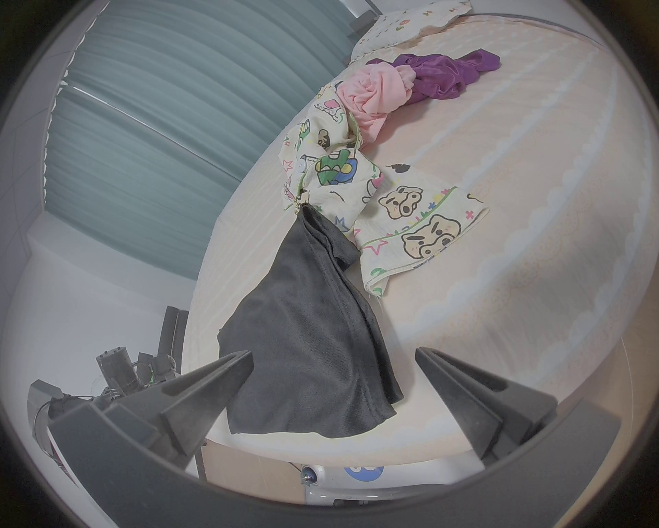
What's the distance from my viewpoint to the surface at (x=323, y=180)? The surface at (x=323, y=180) has a depth from the camera of 189mm.
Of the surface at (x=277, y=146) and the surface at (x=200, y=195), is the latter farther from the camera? Yes.
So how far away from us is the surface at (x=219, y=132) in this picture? Looking through the camera, the surface at (x=219, y=132) is about 1086mm away.
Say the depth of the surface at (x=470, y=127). In this image, the depth of the surface at (x=470, y=127) is roughly 141mm.
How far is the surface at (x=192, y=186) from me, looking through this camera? The surface at (x=192, y=186) is at a depth of 1332mm.
